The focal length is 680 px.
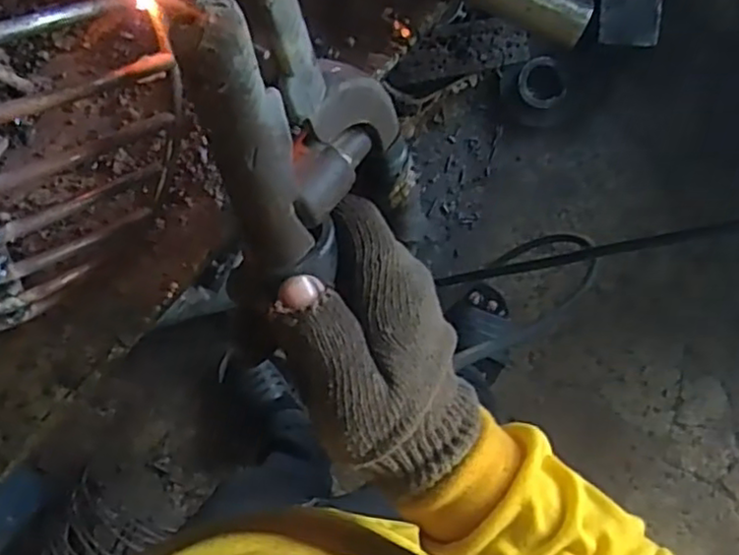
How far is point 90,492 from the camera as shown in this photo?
1.200m

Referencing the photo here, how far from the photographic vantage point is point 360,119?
0.246 meters

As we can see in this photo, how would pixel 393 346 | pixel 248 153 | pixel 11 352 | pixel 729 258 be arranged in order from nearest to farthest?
1. pixel 248 153
2. pixel 393 346
3. pixel 11 352
4. pixel 729 258

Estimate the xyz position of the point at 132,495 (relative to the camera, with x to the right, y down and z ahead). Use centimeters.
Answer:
(-43.7, 40.2, 126.1)

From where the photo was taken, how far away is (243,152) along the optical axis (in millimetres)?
212

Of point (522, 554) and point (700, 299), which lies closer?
point (522, 554)

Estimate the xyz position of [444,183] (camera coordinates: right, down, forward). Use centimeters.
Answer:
(13.3, -16.7, 119.8)

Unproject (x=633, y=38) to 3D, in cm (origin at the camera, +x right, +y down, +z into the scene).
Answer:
(42.0, -38.0, 106.9)

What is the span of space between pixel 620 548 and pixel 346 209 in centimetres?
18.9

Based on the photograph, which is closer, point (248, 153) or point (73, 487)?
point (248, 153)

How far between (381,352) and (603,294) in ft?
3.298

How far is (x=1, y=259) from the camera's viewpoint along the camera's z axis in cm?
22.8

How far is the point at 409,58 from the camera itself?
0.988m

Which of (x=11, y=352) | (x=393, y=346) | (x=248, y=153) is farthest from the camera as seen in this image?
(x=11, y=352)

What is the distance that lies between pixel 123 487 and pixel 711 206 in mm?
1178

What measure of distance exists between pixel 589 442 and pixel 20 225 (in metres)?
1.164

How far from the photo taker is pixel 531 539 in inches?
11.45

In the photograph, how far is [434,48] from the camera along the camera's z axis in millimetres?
991

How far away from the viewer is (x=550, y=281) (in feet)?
3.872

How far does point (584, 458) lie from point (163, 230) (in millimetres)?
1083

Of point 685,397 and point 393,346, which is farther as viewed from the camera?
point 685,397

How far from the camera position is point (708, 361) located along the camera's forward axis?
1189 mm

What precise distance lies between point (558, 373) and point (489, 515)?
0.999m
